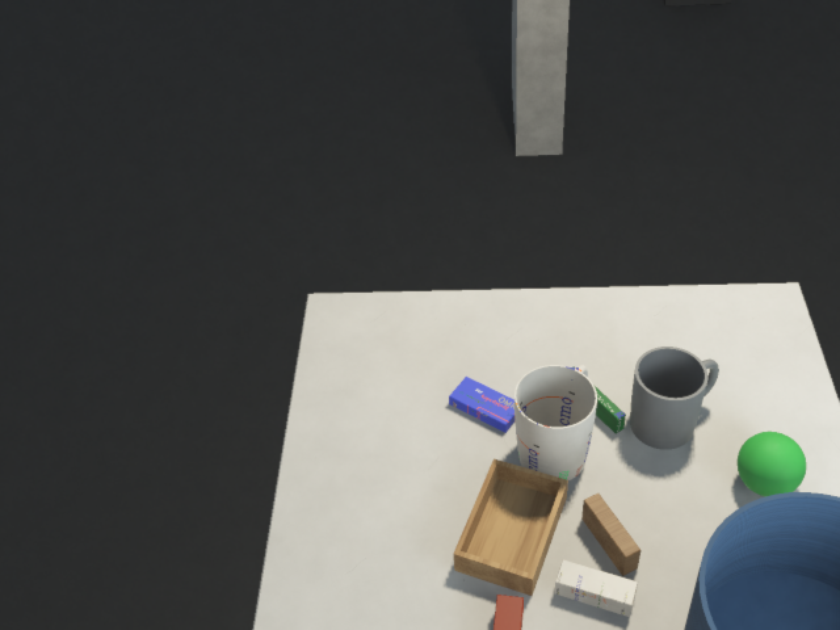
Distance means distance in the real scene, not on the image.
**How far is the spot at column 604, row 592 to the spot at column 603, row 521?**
About 7.0 centimetres

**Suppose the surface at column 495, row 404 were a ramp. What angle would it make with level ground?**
About 0 deg

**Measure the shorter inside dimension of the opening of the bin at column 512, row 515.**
About 7.0 centimetres

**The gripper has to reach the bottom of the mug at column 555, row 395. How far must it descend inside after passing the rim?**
About 9.7 centimetres

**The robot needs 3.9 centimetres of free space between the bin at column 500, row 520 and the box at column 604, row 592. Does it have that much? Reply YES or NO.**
NO

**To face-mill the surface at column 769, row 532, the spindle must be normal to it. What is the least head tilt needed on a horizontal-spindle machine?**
About 1 deg

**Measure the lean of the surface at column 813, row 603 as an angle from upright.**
About 90 deg

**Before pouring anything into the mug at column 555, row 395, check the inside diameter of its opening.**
About 8.0 centimetres

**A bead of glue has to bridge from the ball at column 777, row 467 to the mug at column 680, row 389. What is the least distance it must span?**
About 5.4 centimetres

